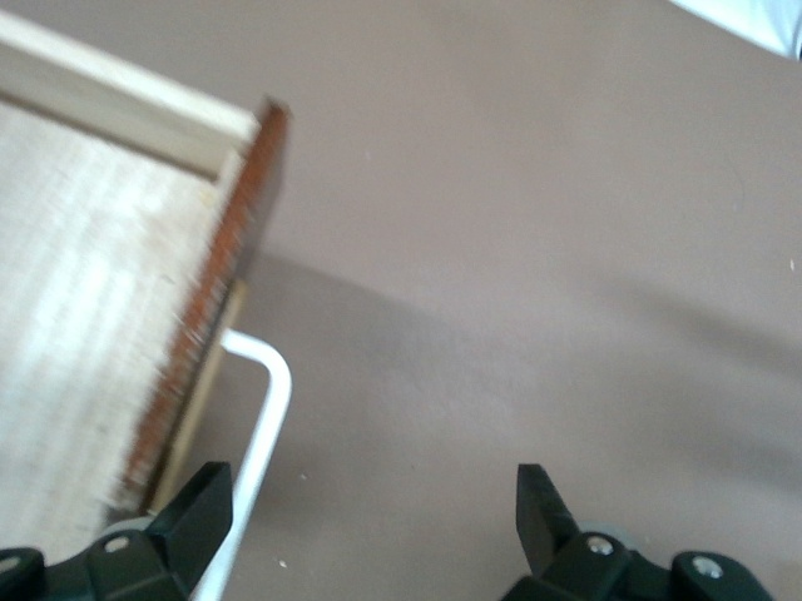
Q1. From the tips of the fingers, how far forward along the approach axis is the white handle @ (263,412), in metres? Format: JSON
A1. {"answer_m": 0.161}

